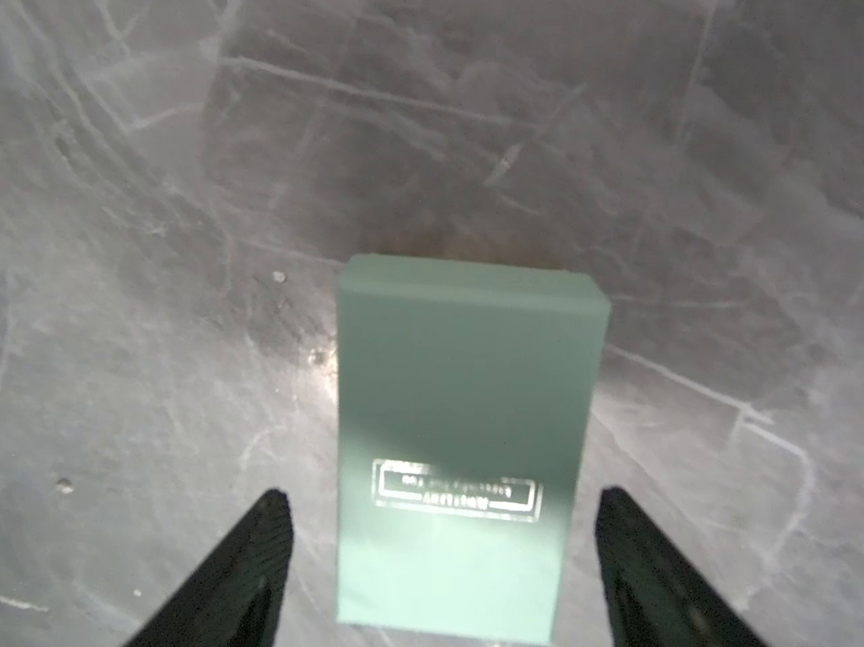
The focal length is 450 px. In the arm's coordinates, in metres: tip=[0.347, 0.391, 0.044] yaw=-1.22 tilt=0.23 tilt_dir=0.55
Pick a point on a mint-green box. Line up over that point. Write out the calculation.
Mint-green box: at (462, 396)
Going straight down, the gripper lands at: (432, 517)
Gap right in the image ≈ 0.006 m
Gap up in the image ≈ 0.027 m
Image right, in the arm's axes = (cos(yaw), sin(yaw)) = (cos(-1.22), sin(-1.22)) = (0.344, -0.939)
Image up, in the arm's axes = (-sin(yaw), cos(yaw)) = (0.939, 0.344)
Move = gap right × image right + gap up × image up = 0.006 × (0.344, -0.939) + 0.027 × (0.939, 0.344) = (0.027, 0.004) m
Target = tip + move = (0.347, 0.391) + (0.027, 0.004) = (0.374, 0.395) m
Length of the move = √(0.027² + 0.004²) = 0.027 m
Lined up to begin with (within 0.02 m)? 0.027 ≥ 0.02, so no
